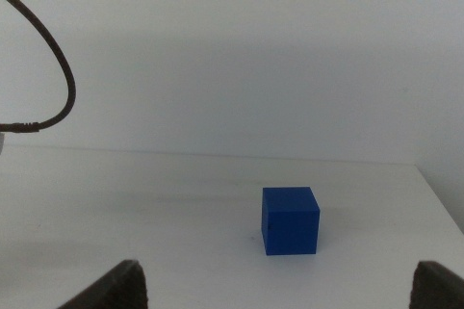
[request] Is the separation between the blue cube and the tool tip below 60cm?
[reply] yes
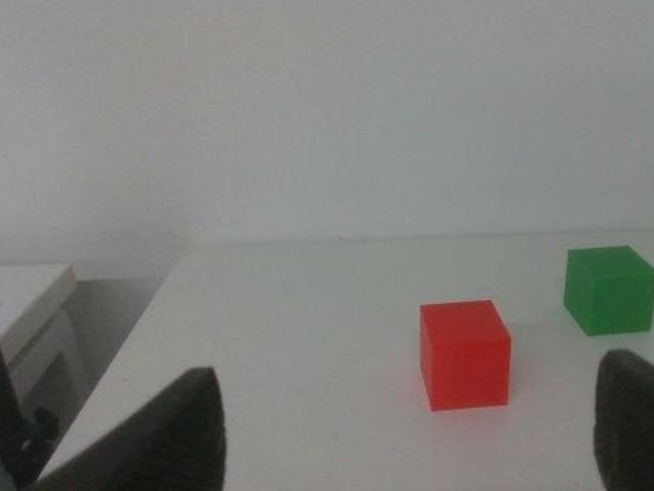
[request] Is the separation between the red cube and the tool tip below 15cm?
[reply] no
